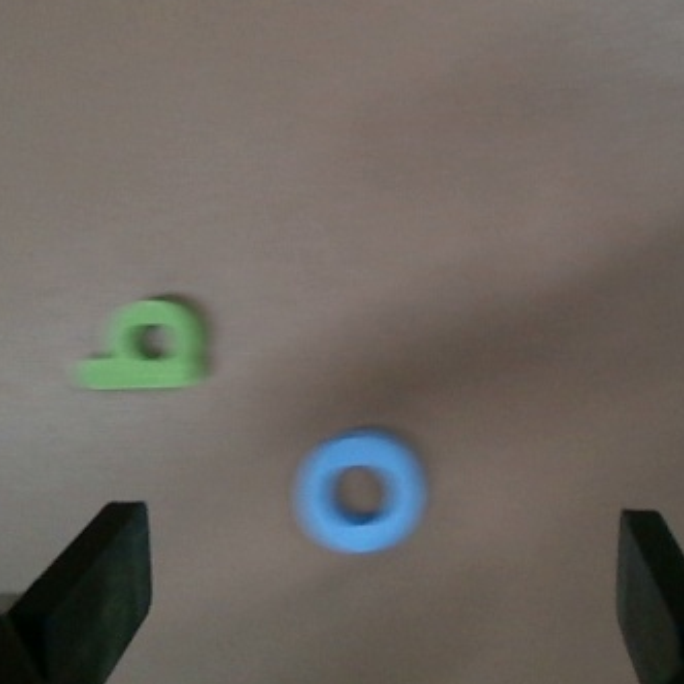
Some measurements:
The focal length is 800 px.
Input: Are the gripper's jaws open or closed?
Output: Open, spread apart
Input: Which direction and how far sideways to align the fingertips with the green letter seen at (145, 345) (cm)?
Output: left: 7.0 cm
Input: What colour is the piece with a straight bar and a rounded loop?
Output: Bright green
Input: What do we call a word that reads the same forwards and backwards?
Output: It is called a palindrome.
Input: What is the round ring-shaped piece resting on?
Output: It is lying on a plain brownish-grey surface.
